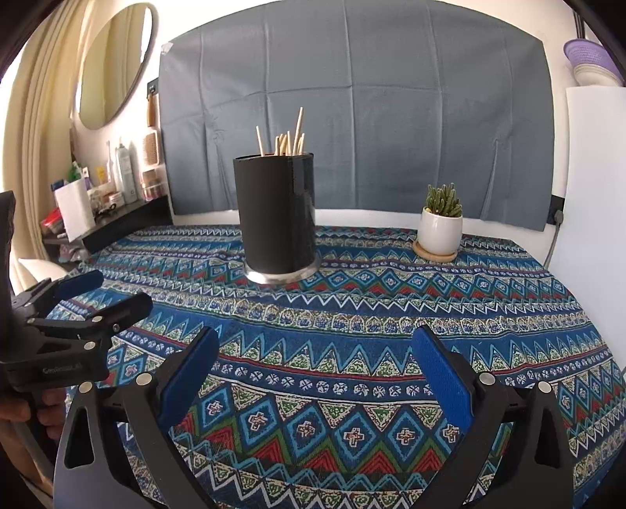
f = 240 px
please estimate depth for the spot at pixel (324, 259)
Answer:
37.5 cm or so.
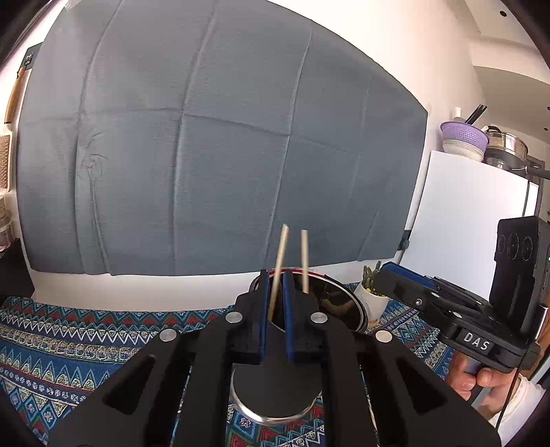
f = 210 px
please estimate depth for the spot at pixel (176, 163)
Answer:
31.9 cm or so.
